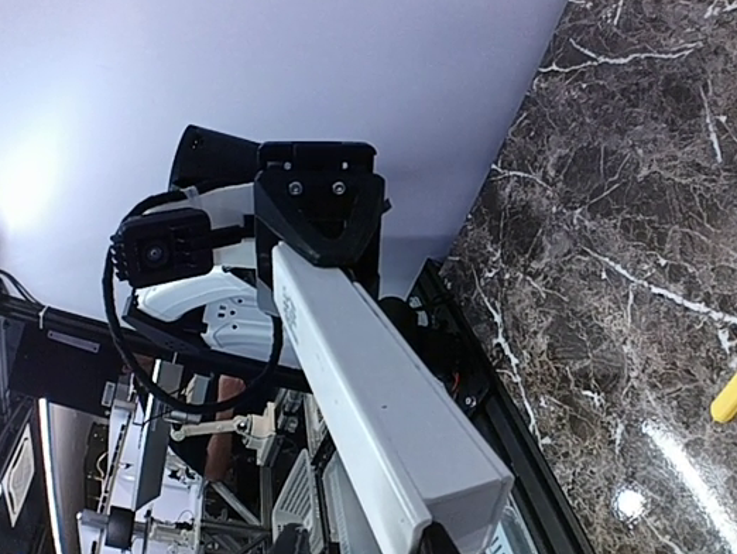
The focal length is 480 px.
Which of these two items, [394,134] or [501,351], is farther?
[394,134]

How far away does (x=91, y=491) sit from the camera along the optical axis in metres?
4.767

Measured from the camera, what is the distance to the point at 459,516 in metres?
0.090

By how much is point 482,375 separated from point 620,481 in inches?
9.53

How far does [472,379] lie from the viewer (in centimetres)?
58.2

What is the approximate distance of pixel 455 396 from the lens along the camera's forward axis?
0.595 meters

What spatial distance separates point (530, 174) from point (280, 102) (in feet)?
1.135

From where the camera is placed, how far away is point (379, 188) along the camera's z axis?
24.2 centimetres

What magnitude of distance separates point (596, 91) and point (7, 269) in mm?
923

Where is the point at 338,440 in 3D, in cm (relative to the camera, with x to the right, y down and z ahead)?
(-0.8, 4.5, 12.9)

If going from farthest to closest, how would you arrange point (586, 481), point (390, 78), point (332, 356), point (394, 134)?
point (394, 134) > point (390, 78) > point (586, 481) > point (332, 356)

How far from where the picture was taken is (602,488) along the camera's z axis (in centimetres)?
35.6

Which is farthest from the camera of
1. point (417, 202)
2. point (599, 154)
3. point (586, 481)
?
point (417, 202)

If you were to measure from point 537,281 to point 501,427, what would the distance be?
169 millimetres

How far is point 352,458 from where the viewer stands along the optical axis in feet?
0.382

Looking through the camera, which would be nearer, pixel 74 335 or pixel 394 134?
pixel 394 134

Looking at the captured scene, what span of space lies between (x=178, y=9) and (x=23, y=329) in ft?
2.109

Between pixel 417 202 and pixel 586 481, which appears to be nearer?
pixel 586 481

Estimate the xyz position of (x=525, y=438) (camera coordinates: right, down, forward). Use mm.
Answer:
(165, 167, 467)

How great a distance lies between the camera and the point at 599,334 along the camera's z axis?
417 mm

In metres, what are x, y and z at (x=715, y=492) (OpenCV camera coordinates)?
(0.246, 0.148, 0.257)

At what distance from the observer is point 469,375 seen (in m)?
0.588

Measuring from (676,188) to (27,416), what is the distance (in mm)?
5225
